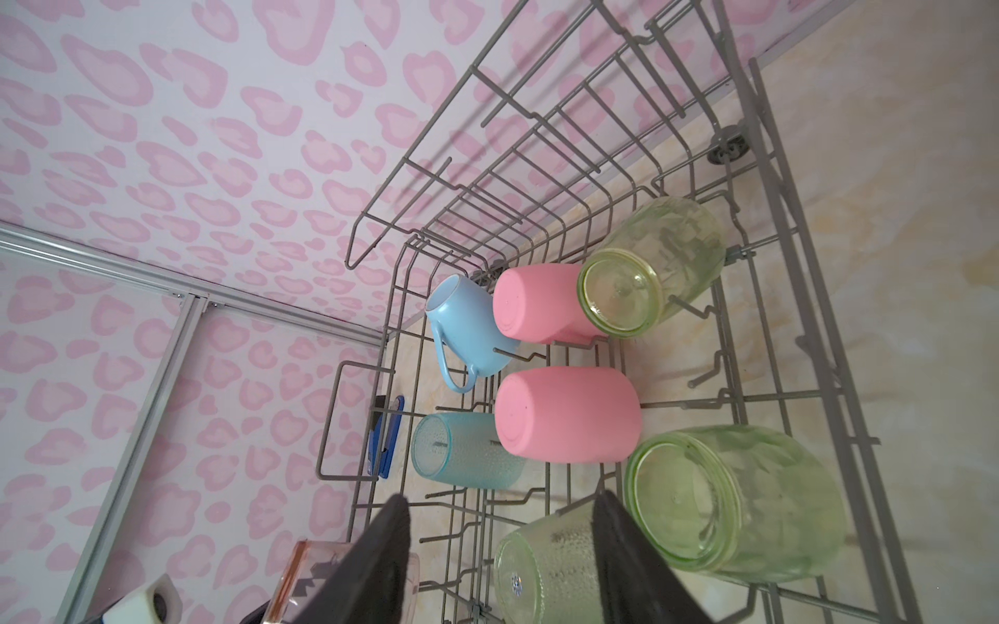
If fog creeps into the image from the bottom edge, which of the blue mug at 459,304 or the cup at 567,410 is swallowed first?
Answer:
The cup
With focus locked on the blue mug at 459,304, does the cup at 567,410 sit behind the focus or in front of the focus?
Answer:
In front of the focus
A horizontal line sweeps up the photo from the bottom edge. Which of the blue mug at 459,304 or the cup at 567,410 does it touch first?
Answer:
The cup
